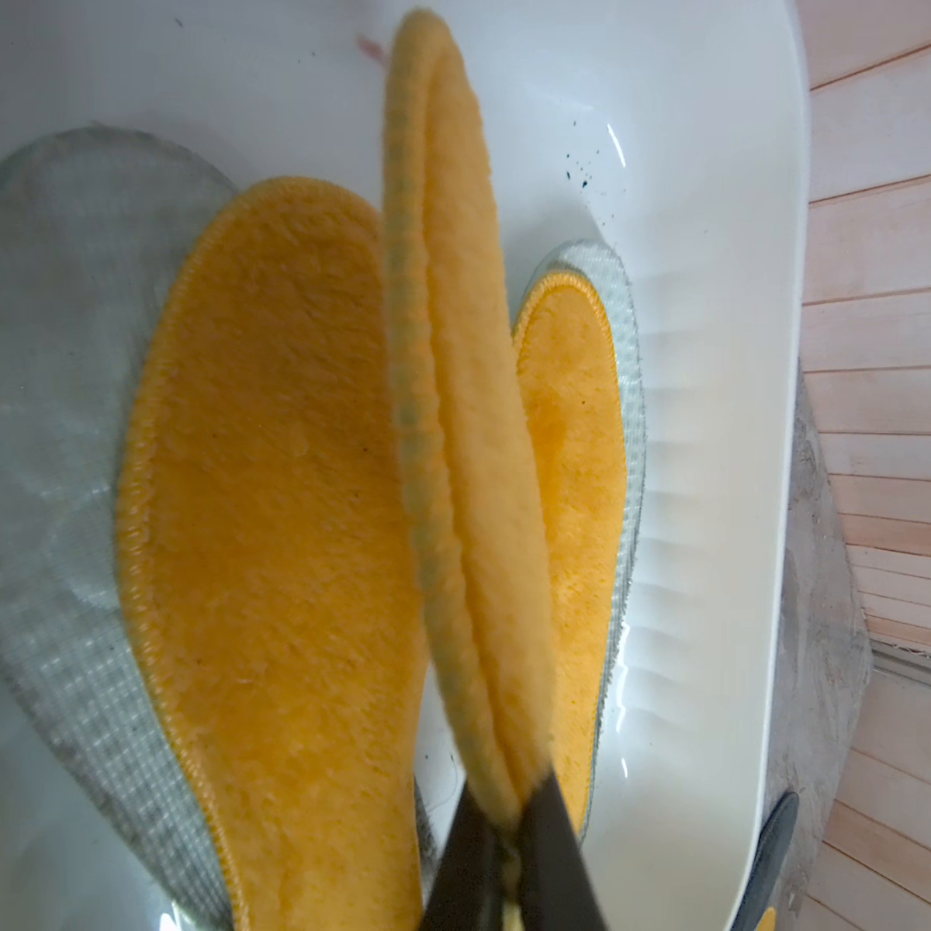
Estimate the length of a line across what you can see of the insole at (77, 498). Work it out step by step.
Real size ≈ 11.7 cm
Edges: (76, 776), (80, 128)
Apparent size = √((80 − 76)² + (776 − 128)²) = 648 px
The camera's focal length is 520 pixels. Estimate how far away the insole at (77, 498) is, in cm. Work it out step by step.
Depth = focal length × real size / apparent size = 520 × 11.7 / 648 = 9.4 cm
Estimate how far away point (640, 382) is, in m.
0.226
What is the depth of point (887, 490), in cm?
50.8
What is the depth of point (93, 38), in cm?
9.4
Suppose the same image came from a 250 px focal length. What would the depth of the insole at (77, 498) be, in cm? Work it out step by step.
Depth = focal length × real size / apparent size = 250 × 11.7 / 648 = 4.5 cm
